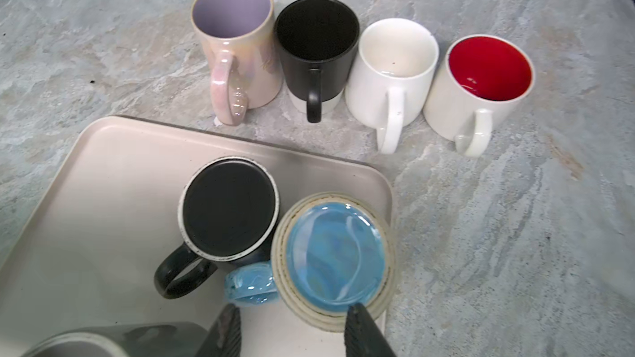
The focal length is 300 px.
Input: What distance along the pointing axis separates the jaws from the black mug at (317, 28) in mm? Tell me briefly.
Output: 316 mm from the fingertips.
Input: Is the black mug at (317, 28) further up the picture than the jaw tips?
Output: Yes.
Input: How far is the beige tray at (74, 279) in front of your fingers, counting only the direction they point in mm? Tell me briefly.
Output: About 155 mm.
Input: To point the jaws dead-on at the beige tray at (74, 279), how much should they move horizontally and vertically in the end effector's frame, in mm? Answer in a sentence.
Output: You'd move 219 mm left and 160 mm down.
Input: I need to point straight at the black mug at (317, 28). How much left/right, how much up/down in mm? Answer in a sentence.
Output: Correction is 32 mm right and 46 mm up.
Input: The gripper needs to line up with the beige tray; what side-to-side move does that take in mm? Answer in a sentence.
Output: I'd say 219 mm left.
